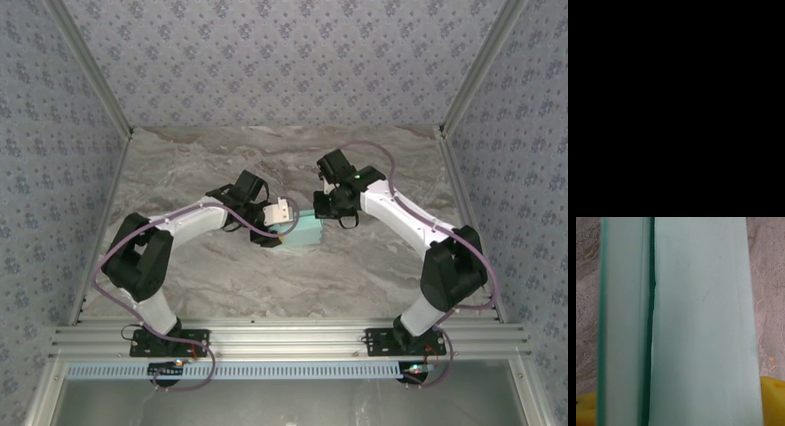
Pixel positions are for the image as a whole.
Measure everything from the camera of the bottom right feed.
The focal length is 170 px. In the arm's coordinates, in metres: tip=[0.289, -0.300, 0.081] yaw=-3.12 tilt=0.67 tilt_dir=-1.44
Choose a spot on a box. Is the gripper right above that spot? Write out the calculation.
Box: at (702, 326)
Where the gripper would land: (706, 385)
Gap right in the picture ≈ 0.002 m
Gap up in the picture ≈ 0.025 m
Picture right, in the arm's axes = (cos(yaw), sin(yaw)) = (cos(-3.12), sin(-3.12)) = (-1.000, -0.022)
Picture up, in the arm's axes = (-sin(yaw), cos(yaw)) = (0.022, -1.000)
Move = gap right · picture right + gap up · picture up = 0.002 · (-1.000, -0.022) + 0.025 · (0.022, -1.000) = (-0.001, -0.025) m
Goal = tip + move = (0.289, -0.300) + (-0.001, -0.025) = (0.288, -0.325) m
Distance to move = √((-0.001)² + (-0.025)²) = 0.025 m
Lined up (within 0.02 m)? 0.025 ≥ 0.02, so no
